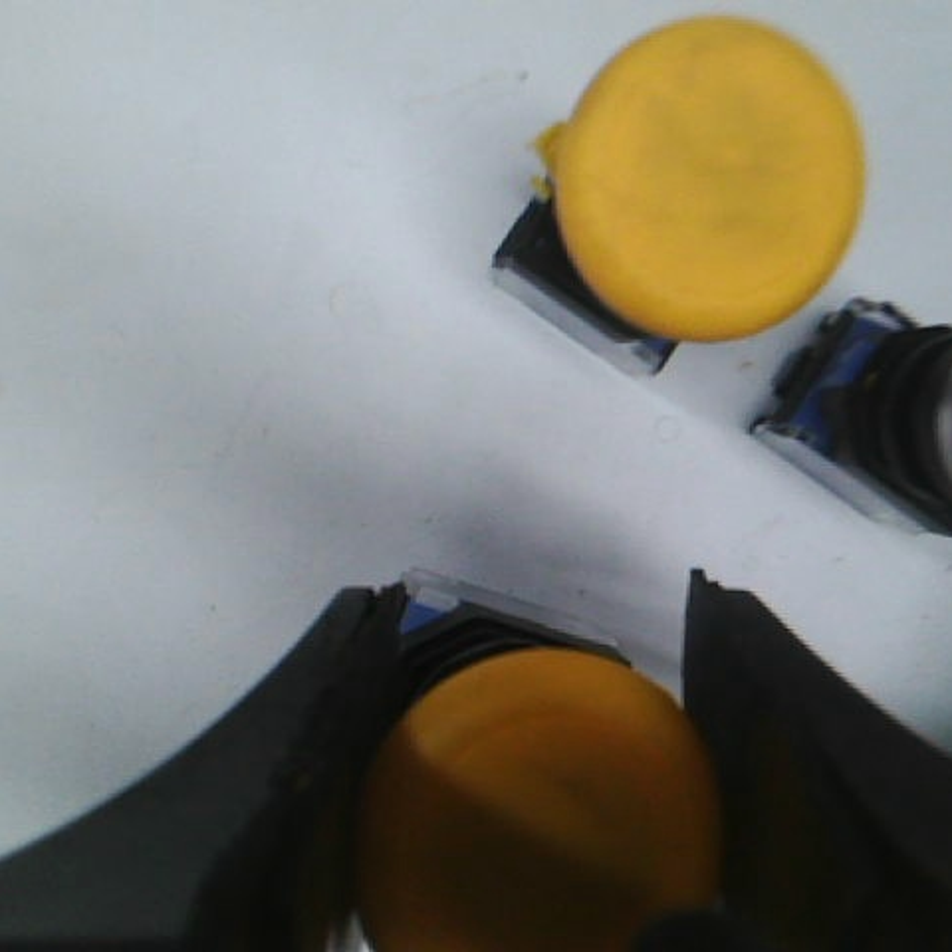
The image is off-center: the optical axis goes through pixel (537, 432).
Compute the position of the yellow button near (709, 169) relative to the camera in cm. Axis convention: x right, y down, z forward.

2.0, -3.1, 11.6

